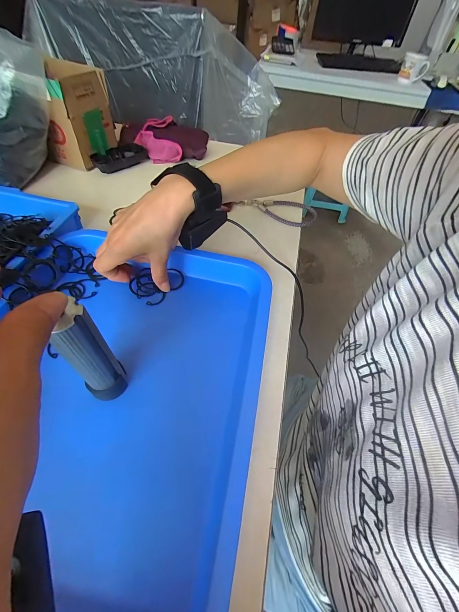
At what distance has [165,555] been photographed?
196 millimetres

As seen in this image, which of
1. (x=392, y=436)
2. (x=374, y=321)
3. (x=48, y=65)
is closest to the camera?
(x=392, y=436)

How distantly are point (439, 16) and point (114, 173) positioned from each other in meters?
1.835

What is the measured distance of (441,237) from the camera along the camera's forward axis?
214 mm

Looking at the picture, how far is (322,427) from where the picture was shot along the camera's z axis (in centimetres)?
27.0

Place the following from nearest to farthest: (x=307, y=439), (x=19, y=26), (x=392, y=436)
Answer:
1. (x=392, y=436)
2. (x=307, y=439)
3. (x=19, y=26)

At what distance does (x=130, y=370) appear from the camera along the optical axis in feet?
0.934

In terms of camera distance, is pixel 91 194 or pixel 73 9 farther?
pixel 73 9

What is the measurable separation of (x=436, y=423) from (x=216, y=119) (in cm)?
88.9

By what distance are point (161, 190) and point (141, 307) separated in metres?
0.141

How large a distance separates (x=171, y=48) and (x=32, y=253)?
0.653 metres

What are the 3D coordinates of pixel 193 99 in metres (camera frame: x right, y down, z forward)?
(-0.096, -0.551, 0.689)

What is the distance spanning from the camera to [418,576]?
13.2cm

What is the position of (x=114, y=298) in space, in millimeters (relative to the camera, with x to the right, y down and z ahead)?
(-150, -10, 337)

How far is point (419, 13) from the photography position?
140.4cm

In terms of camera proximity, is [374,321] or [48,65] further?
[48,65]

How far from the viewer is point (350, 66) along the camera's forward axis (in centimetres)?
144.7

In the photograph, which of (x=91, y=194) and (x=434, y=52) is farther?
(x=434, y=52)

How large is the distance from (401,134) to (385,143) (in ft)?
0.047

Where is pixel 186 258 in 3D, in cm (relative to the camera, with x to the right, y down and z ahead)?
(-5.9, -6.6, 35.9)

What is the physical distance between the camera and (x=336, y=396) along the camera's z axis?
0.250 m

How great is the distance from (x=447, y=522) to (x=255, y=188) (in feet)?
1.101

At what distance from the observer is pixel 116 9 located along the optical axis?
594 millimetres
